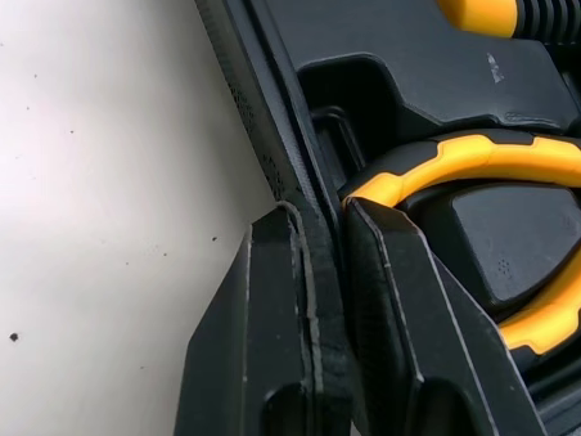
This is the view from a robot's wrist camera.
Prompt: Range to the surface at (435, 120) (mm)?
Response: It's roughly 110 mm from the lens.

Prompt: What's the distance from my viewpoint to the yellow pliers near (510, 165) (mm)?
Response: It's roughly 110 mm from the lens.

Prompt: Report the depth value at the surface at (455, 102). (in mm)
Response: 113 mm from the camera.

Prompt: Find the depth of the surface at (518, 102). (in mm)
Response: I'd say 120 mm.

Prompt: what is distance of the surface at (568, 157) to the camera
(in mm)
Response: 113 mm or so.

